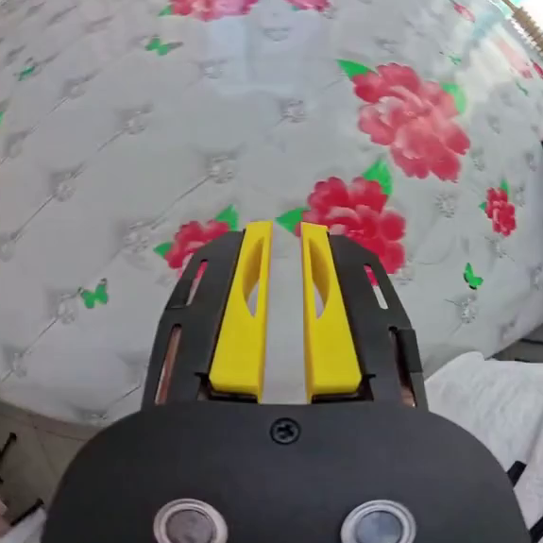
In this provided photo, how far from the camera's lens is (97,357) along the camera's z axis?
0.223m

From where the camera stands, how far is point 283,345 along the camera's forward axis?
251 millimetres

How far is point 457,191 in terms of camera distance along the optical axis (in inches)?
11.17

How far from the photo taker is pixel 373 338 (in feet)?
0.243

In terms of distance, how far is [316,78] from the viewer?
0.867 ft

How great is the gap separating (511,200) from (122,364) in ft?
1.832

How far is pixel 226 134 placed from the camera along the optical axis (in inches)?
9.82

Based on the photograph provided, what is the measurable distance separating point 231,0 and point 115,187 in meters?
0.324

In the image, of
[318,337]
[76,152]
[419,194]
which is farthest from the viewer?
[419,194]

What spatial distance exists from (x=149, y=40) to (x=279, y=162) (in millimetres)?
252

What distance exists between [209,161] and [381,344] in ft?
0.782

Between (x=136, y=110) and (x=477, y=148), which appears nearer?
(x=136, y=110)

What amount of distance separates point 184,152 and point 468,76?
50.0 cm

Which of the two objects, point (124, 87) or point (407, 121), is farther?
point (407, 121)

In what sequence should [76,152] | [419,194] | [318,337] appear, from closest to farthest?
1. [318,337]
2. [76,152]
3. [419,194]

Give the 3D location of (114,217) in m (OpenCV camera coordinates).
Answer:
(-0.157, -0.048, 0.235)

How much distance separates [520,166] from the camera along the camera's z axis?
30.6 centimetres

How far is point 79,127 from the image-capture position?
22.6cm

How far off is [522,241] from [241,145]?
0.442 m

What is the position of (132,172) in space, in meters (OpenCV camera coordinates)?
(-0.143, -0.095, 0.236)

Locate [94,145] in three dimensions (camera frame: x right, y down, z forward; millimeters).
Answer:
(-194, -125, 227)

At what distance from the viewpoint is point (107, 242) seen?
0.770 feet

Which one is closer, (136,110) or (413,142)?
(136,110)
